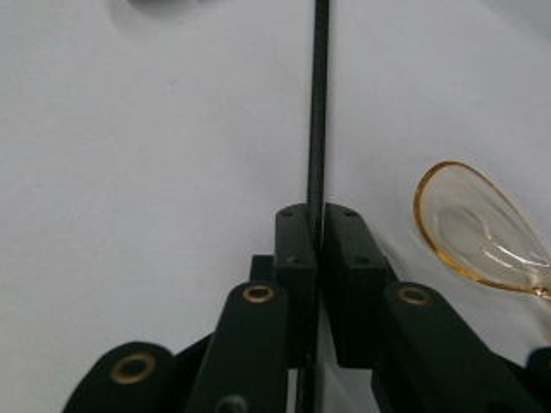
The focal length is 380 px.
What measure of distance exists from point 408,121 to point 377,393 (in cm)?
9.0

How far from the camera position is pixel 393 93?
132 millimetres

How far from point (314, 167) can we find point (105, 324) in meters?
0.077

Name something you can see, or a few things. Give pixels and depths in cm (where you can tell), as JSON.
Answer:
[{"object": "thin black chopstick", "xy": [317, 104], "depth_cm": 13.2}, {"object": "clear amber plastic spoon", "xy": [481, 228]}]

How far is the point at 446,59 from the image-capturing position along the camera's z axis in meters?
0.137

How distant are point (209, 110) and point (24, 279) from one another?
7.9cm

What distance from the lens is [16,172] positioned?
0.421 ft

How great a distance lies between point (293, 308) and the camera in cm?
7.4

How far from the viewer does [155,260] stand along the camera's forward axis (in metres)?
0.112

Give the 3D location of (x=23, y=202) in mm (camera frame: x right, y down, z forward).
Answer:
(-83, -1, 123)

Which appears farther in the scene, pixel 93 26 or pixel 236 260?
pixel 93 26

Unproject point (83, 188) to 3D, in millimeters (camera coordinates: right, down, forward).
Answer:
(-64, -6, 124)

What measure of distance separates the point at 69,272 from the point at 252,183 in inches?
2.42

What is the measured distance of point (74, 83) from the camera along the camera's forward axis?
14.4 cm

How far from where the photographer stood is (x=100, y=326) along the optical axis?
0.344 ft

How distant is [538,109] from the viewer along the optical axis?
0.127m

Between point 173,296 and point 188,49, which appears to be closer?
point 173,296

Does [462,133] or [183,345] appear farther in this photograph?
[462,133]
